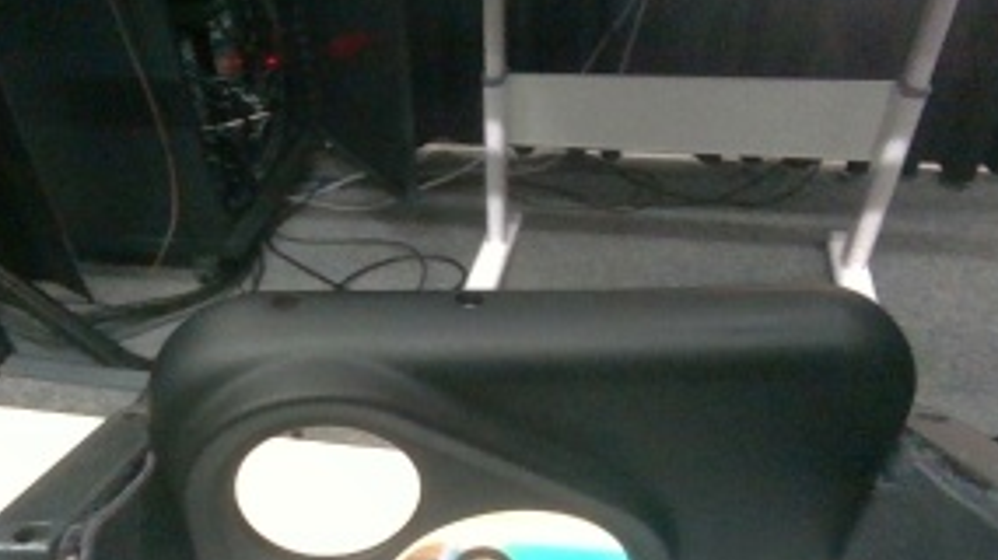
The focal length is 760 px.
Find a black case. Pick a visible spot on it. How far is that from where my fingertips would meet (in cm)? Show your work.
Where the fingertips would meet: at (499, 448), depth ≈ 11.2 cm
Black case: at (684, 418), depth ≈ 7.6 cm
Ahead = object depth − fingertip depth = 7.6 − 11.2 = -3.6 cm
Right of the fingertips ≈ 1.6 cm
Down from the fingertips ≈ -0.6 cm
Total distance = √(ahead² + right² + down²) = √((-3.6)² + 1.6² + (-0.6)²) = 4.0 cm
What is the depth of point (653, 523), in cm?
8.1
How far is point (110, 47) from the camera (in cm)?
123.5
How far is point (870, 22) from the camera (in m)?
1.62
